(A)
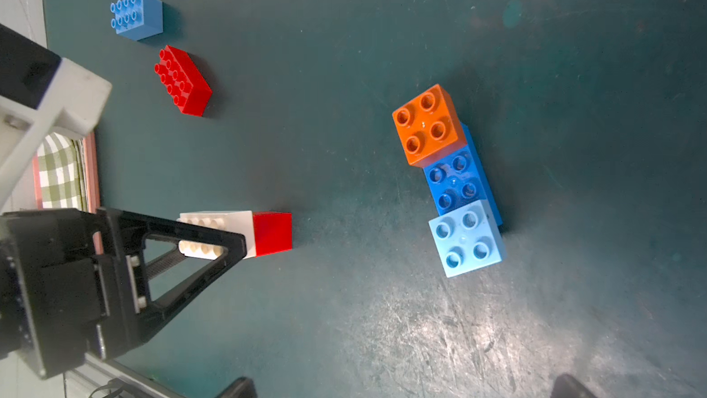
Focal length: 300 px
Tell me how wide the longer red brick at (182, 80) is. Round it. 4 cm
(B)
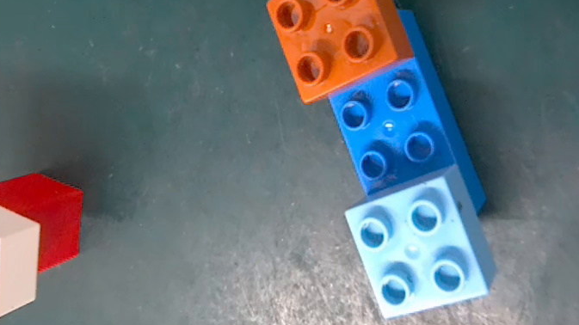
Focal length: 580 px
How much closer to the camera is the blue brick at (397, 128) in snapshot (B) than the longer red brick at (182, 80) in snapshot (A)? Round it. 13 cm
